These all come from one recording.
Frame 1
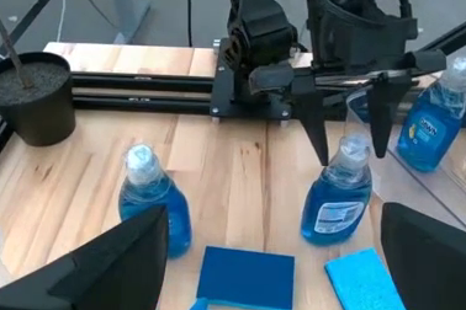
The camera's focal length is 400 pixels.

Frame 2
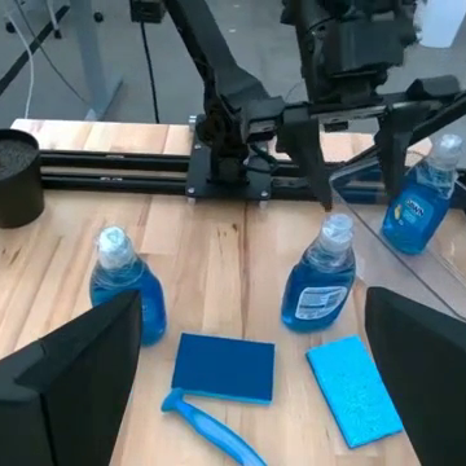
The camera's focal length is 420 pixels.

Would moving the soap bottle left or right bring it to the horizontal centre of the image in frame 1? left
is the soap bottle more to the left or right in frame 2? right
